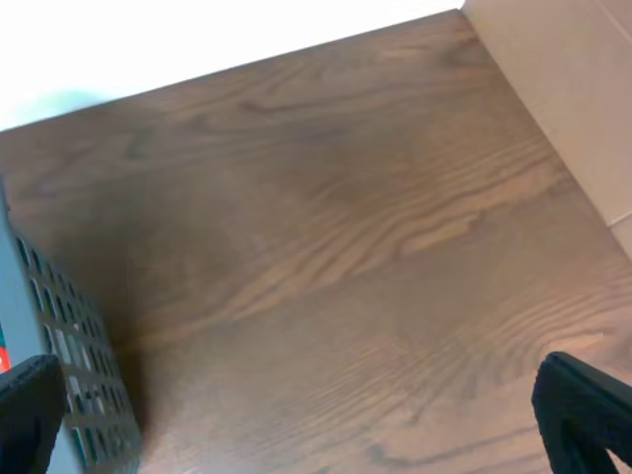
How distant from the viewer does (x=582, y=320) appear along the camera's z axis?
527 mm

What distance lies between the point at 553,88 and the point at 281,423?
21.86 inches

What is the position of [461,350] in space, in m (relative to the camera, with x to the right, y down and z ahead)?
(0.170, 0.133, 0.504)

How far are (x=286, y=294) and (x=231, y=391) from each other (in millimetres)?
126

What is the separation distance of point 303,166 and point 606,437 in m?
0.520

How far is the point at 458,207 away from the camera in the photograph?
0.571 metres

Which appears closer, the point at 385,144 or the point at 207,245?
the point at 207,245

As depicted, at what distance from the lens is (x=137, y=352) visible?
47.9 centimetres

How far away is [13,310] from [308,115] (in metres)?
0.468

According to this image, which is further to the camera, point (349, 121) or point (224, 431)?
point (349, 121)

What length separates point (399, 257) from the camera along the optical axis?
0.540 m

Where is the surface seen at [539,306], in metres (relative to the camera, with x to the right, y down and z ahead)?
(0.274, 0.085, 0.530)

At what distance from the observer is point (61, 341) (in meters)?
0.290

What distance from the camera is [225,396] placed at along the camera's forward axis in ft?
1.535

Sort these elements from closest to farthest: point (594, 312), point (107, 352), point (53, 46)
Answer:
point (107, 352) < point (53, 46) < point (594, 312)

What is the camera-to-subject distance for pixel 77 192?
543mm

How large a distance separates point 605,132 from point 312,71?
0.395 m

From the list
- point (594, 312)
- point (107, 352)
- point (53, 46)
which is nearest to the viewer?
point (107, 352)

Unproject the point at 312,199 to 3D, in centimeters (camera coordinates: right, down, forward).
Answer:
(-0.5, -4.9, 56.1)

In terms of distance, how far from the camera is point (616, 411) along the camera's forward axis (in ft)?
0.249

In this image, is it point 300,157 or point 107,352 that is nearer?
point 107,352

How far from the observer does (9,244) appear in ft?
0.745

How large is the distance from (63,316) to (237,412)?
22.0 centimetres
